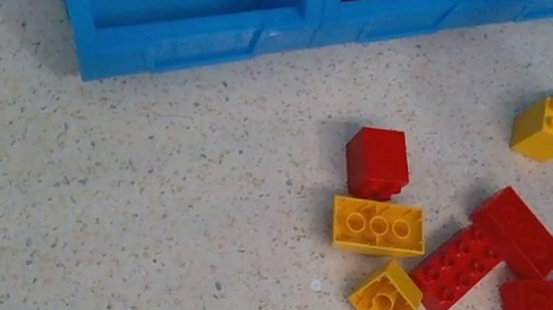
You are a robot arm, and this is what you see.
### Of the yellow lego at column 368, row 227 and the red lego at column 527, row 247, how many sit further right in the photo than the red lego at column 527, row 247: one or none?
None.

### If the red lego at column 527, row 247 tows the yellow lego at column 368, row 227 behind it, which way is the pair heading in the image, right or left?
Right.

